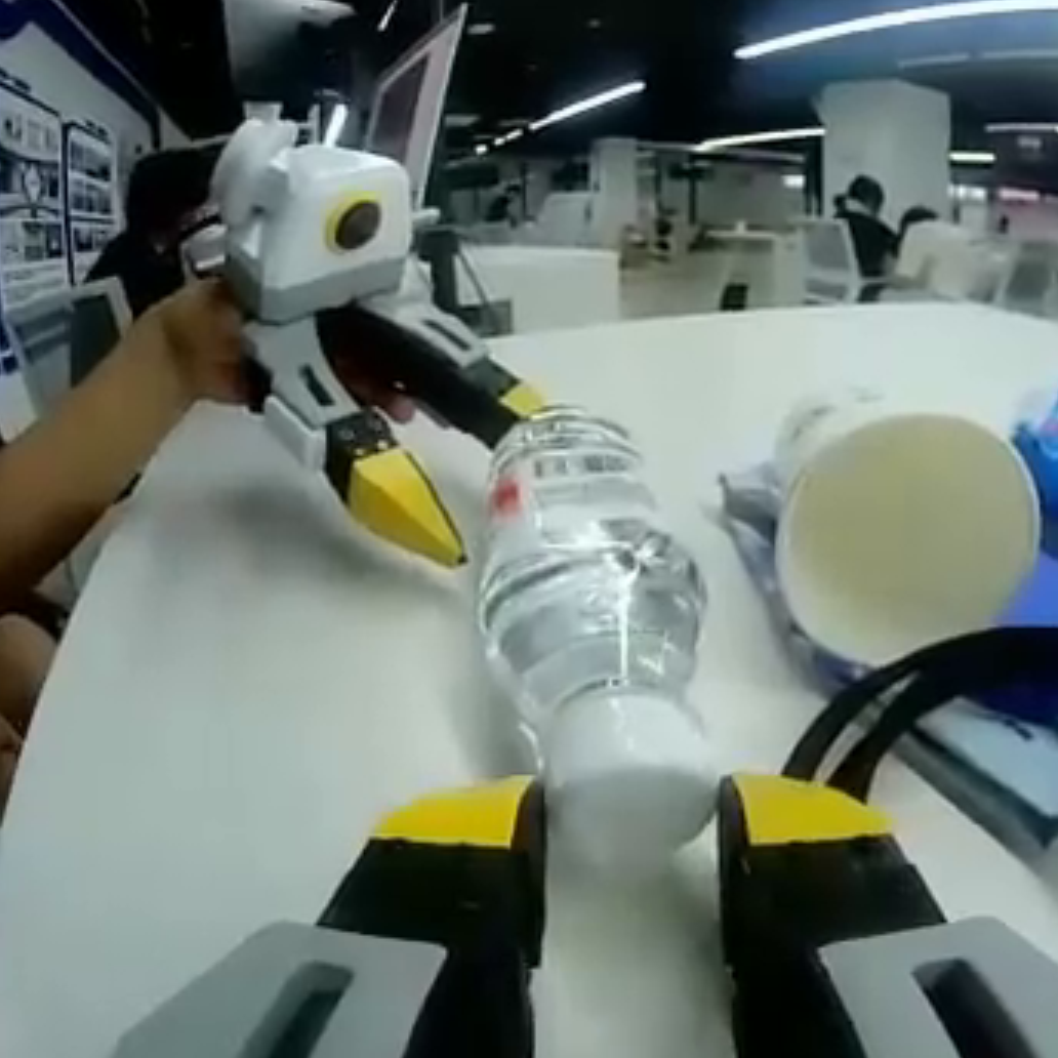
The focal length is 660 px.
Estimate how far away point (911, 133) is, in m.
4.42
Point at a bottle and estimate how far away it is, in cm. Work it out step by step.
Location: (592, 595)
Opposite edges: (486, 646), (701, 628)
Apparent size = sqrt((701 - 486)^2 + (646 - 628)^2) = 216 px
True size ≈ 4.9 cm
Distance from the camera = focal length * true size / apparent size = 660 * 4.9 / 216 = 15.0 cm
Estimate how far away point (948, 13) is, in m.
3.02
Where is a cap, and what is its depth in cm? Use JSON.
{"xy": [632, 764], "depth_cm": 10.4}
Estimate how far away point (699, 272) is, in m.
4.88
